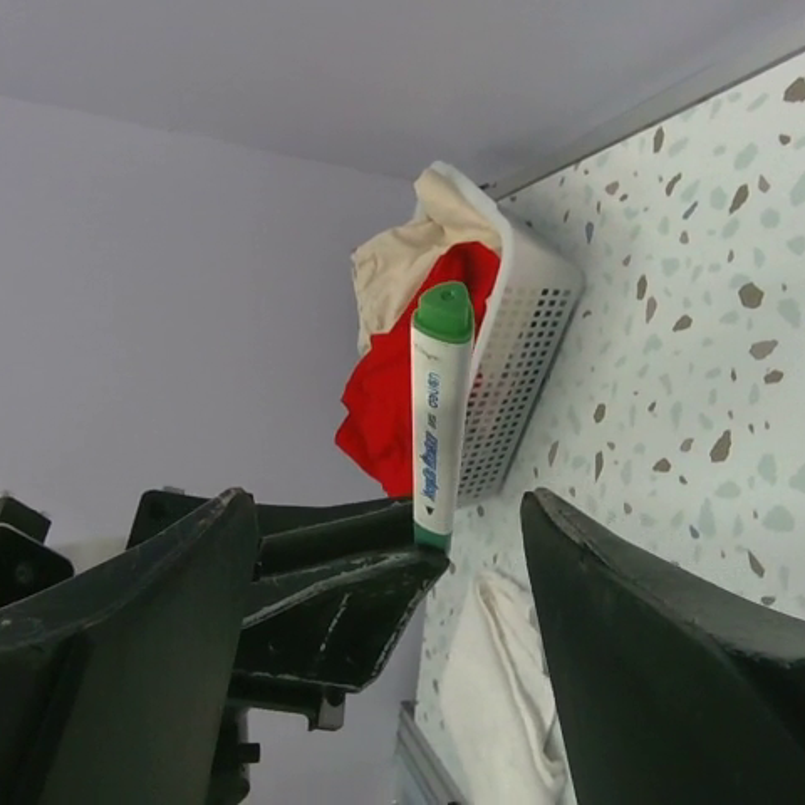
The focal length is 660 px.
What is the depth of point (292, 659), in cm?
24.3
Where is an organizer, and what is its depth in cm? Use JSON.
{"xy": [535, 294], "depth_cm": 58.3}
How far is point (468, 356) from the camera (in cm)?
13.6
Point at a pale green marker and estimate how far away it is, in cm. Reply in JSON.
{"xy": [441, 326], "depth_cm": 12.9}
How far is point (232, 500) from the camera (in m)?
0.125
